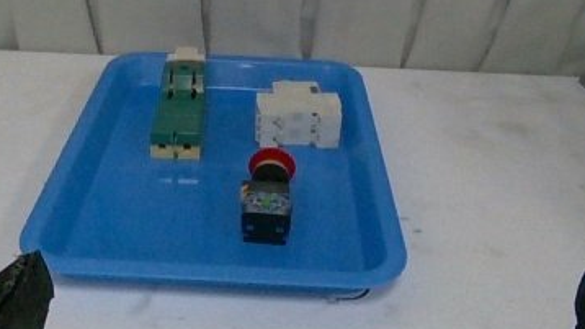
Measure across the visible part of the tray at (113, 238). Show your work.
True size ≈ 26.2 cm
Edges: (60, 159), (389, 182)
Size in the image = sqrt((389 - 60)^2 + (182 - 159)^2) = 330 px
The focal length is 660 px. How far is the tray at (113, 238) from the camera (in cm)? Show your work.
Distance = focal length * true size / size in the image = 660 * 26.2 / 330 = 52.4 cm
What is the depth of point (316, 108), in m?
0.594
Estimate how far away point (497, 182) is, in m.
0.571
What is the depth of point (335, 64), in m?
0.689
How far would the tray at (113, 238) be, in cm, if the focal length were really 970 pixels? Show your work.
Distance = focal length * true size / size in the image = 970 * 26.2 / 330 = 77.0 cm
